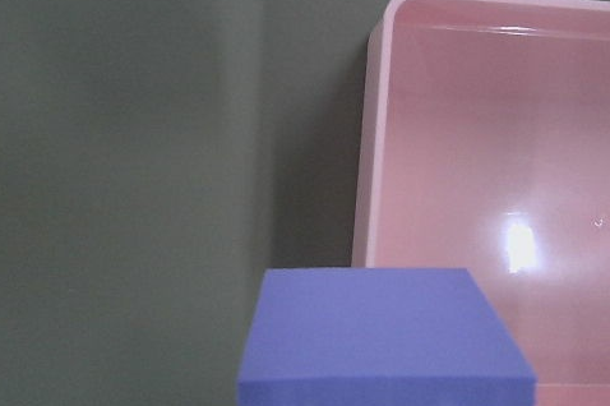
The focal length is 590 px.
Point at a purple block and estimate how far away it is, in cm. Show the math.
Position in the image: (350, 344)
Edge pixels: (246, 344), (514, 344)
Span in pixels = 514 - 246 = 268 px
Actual span ~ 5.6 cm
Depth = focal length * actual span / span in pixels = 590 * 5.6 / 268 = 12.3 cm
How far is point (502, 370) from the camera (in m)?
0.114
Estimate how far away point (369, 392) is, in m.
0.113
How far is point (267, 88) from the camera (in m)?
0.347
